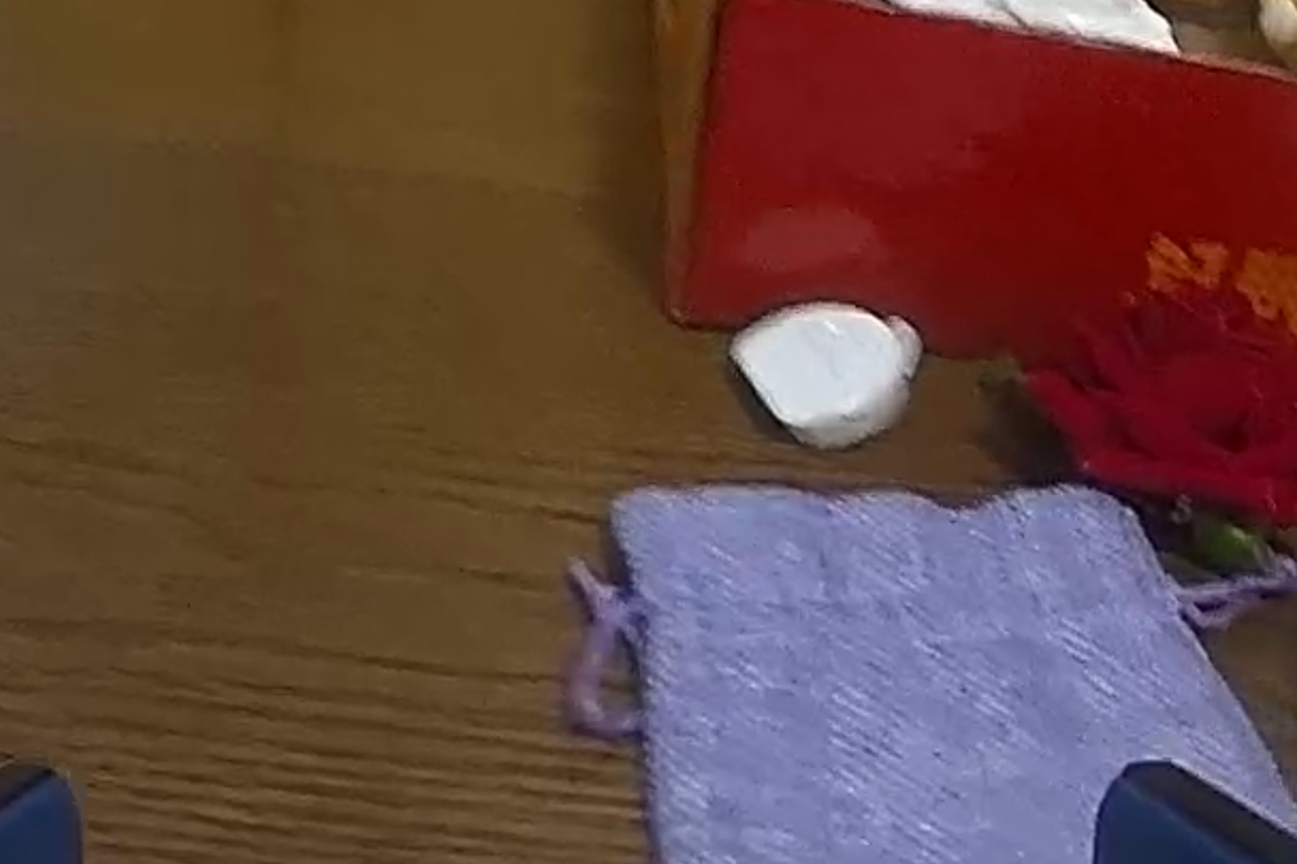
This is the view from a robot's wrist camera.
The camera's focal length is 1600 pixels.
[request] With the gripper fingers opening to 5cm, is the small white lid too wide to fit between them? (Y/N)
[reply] N
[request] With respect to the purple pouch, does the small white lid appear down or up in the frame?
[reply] up
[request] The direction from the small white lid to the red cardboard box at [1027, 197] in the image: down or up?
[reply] up
